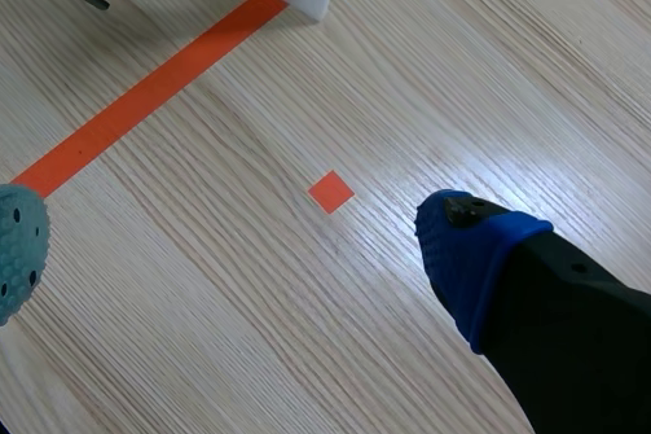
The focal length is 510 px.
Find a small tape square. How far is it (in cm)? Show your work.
Pixel: (331, 192)
Endpoints: (317, 203), (343, 182)
Span in pixels = √((343 − 317)² + (203 − 182)²) = 33 px
Real span ≈ 2.0 cm
Depth = focal length × real span ÷ span in pixels = 510 × 2.0 ÷ 33 = 30.9 cm
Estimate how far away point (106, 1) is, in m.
0.297
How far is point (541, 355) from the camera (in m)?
0.082
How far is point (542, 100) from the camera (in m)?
0.326
